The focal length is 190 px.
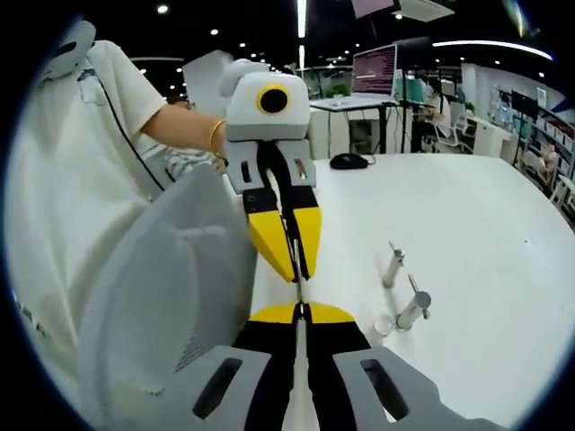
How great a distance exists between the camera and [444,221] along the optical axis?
0.961ft

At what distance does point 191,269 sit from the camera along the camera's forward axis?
217mm

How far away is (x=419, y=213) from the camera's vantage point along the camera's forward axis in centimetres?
32.4

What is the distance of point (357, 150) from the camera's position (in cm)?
249.9

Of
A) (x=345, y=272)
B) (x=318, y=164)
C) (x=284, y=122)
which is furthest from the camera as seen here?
(x=318, y=164)

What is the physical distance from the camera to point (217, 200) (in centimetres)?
29.2

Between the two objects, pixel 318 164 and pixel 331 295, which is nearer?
pixel 331 295

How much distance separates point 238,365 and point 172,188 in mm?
252

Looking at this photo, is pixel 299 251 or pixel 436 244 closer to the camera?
pixel 299 251

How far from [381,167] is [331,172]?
15.1 cm

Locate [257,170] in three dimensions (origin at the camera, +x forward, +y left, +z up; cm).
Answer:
(14.5, 3.1, 3.9)

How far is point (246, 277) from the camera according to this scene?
0.282 m

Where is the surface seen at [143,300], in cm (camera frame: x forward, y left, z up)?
(14.2, 16.7, -8.8)

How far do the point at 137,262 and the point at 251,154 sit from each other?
0.173 m

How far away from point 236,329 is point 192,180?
229 mm

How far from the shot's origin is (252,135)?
15.4cm

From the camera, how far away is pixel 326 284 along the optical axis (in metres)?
0.244

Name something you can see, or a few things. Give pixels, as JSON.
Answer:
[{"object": "thin cotter pin", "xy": [298, 291]}]
